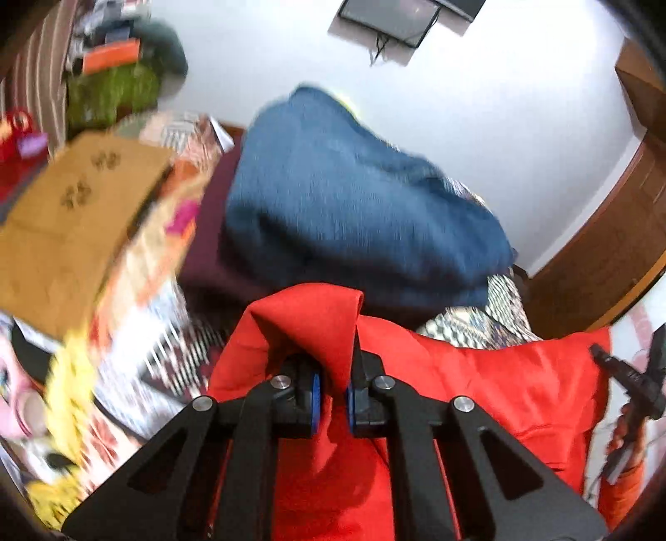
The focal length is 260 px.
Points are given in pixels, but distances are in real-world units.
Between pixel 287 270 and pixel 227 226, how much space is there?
0.04 meters

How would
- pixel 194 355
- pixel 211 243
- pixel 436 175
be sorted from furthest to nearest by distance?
pixel 436 175, pixel 194 355, pixel 211 243

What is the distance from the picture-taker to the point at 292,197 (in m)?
0.12

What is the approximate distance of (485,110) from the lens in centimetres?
101.7

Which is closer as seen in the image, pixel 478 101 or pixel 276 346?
pixel 276 346

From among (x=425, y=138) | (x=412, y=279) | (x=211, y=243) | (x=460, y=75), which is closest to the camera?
(x=211, y=243)

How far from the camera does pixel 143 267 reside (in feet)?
0.91

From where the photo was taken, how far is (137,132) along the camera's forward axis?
21.86 inches

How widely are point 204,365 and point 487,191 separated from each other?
5.825 ft

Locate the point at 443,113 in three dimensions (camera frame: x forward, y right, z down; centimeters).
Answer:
(109.1, 59.7, -83.4)

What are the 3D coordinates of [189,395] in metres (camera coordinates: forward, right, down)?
(0.162, -0.114, 0.101)

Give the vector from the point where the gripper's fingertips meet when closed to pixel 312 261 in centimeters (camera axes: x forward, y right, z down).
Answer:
(1.0, -1.1, -3.9)

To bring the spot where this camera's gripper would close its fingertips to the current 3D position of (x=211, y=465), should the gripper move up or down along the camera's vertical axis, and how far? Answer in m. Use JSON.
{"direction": "down", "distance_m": 0.020}

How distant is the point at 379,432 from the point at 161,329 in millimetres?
201

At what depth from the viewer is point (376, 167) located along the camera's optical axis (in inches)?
9.05

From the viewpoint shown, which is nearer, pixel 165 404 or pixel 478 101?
pixel 165 404

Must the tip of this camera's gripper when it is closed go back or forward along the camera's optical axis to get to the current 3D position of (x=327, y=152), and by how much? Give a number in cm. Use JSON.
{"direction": "forward", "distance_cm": 4.1}

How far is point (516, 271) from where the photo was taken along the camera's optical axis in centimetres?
190.8

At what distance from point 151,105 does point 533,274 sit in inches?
125.38

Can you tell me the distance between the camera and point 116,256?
0.32 meters

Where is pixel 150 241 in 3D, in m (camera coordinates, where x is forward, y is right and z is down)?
(0.317, -0.277, -0.042)

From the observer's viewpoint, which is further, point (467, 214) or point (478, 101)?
point (478, 101)

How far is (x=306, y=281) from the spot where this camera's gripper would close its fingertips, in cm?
3.6

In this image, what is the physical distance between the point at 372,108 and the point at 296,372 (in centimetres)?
137.4

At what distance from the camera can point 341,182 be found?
5.37 inches

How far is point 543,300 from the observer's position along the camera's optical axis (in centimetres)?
161.8

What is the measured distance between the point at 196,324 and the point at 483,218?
276 mm
